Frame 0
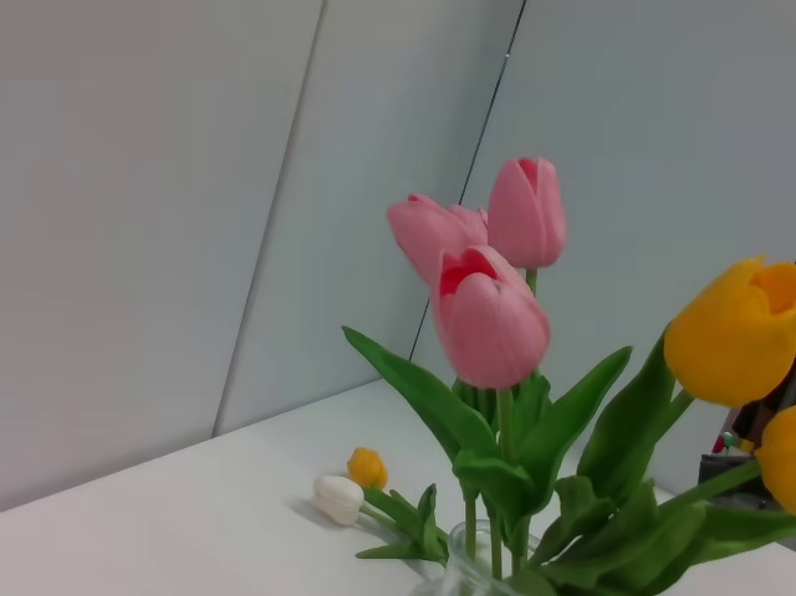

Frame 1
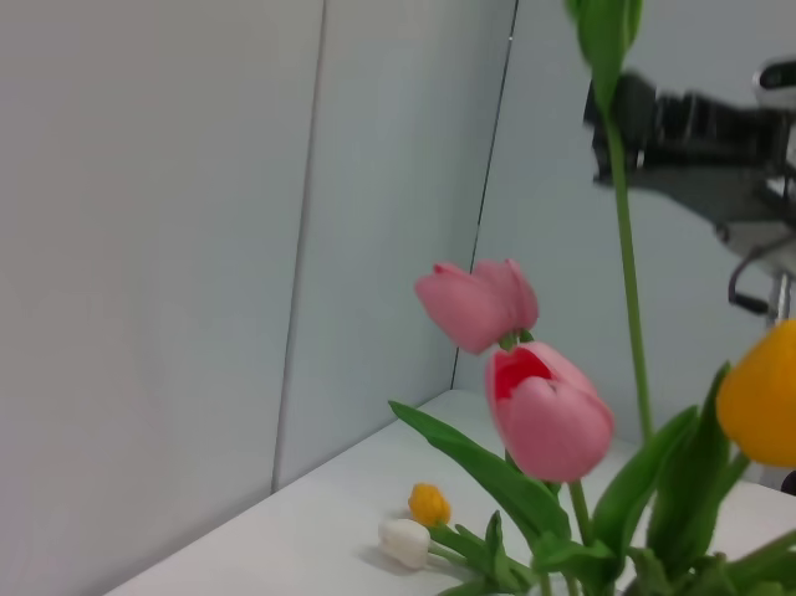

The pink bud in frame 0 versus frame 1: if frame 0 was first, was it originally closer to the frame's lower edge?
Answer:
No
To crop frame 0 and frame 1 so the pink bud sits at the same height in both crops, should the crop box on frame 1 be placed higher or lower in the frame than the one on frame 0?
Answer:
Lower
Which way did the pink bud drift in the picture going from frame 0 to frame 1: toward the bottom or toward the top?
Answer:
Toward the bottom
